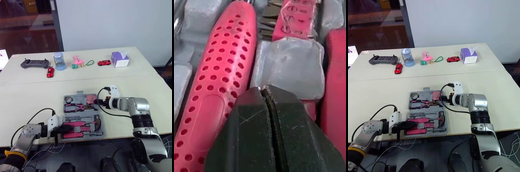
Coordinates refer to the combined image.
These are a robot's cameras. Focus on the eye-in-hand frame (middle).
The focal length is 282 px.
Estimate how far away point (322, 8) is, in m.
0.148
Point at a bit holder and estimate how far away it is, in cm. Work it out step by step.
Position in the image: (297, 11)
Edge pixels: (265, 9), (317, 9)
Apparent size = 317 − 265 = 52 px
True size ≈ 2.6 cm
Distance = focal length × true size ÷ apparent size = 282 × 2.6 ÷ 52 = 14.1 cm
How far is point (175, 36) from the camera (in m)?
0.131
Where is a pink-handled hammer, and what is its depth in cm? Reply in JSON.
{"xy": [215, 96], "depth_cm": 10.5}
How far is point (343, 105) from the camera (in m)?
0.105
